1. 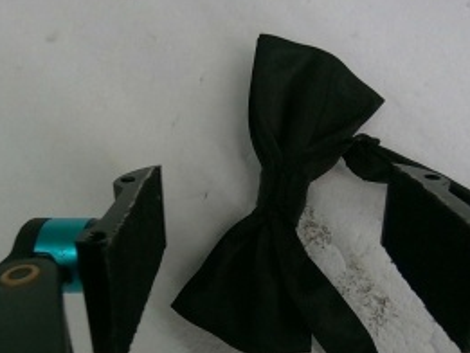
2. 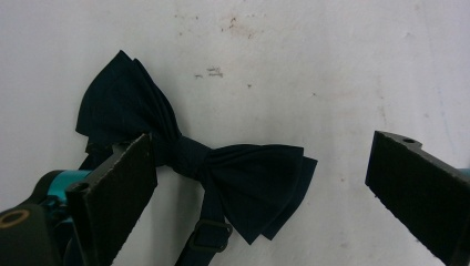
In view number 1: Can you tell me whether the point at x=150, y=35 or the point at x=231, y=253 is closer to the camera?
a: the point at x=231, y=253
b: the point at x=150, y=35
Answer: a
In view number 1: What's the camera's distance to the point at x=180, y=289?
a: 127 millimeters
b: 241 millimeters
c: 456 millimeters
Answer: a
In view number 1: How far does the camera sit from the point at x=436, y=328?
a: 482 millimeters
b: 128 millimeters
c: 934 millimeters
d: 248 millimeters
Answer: b
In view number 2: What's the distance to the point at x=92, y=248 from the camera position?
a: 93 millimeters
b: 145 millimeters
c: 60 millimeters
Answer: c
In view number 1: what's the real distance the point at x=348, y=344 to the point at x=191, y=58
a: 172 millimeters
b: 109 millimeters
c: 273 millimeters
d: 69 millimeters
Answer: b
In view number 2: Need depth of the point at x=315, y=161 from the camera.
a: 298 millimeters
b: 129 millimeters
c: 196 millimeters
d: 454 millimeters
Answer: b
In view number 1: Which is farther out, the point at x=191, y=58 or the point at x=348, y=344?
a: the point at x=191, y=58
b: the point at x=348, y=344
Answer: a
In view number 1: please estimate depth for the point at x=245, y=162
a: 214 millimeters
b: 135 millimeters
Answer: b
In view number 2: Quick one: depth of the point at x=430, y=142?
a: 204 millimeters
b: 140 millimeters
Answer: b
